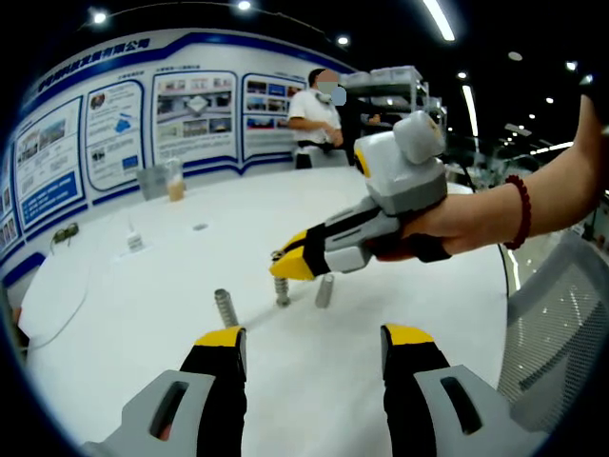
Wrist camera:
the surface at [377, 300] ↔ the surface at [335, 122] distance (centimeters): 163
range to the spring at [225, 307] (centimeters): 17
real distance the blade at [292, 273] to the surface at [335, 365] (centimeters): blade not visible
larger camera distance the surface at [284, 228] or the surface at [245, 170]: surface at [245, 170]
